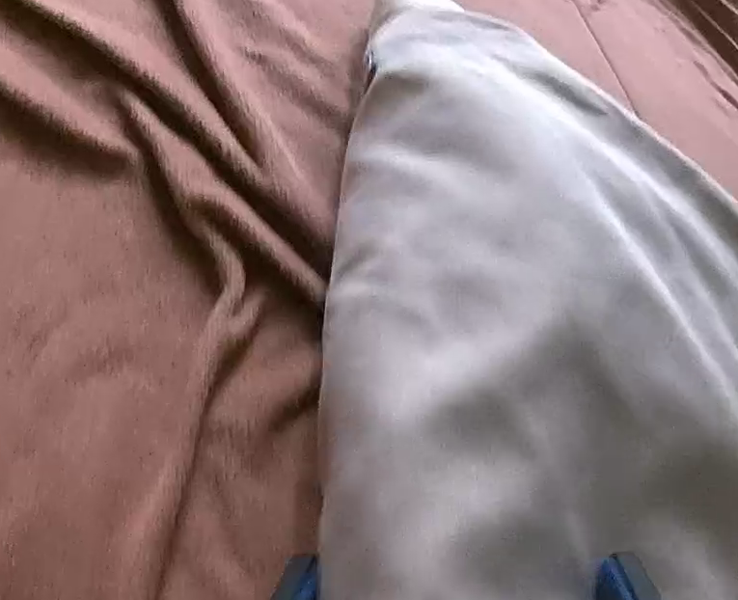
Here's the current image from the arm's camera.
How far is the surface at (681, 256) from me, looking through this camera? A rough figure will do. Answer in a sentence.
It's 17cm away.

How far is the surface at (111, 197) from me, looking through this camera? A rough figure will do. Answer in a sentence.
It's 15cm away.

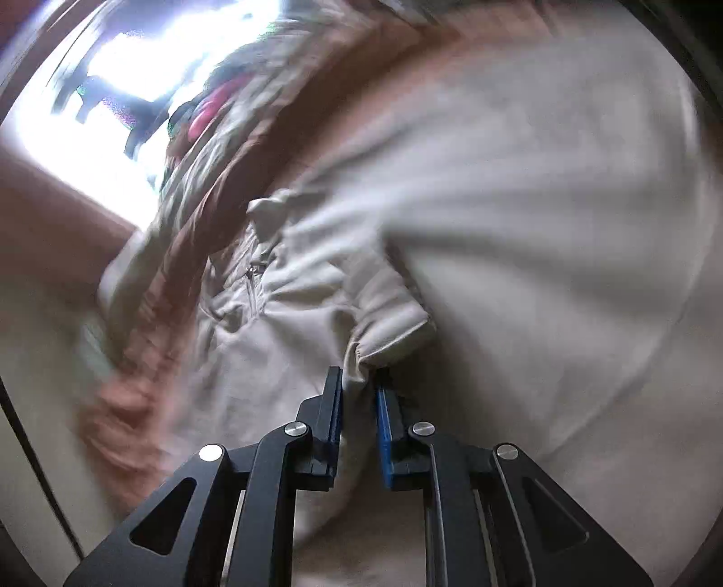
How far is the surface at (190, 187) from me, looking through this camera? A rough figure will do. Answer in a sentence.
It's 68cm away.

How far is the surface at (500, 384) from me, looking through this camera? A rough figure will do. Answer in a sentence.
It's 10cm away.

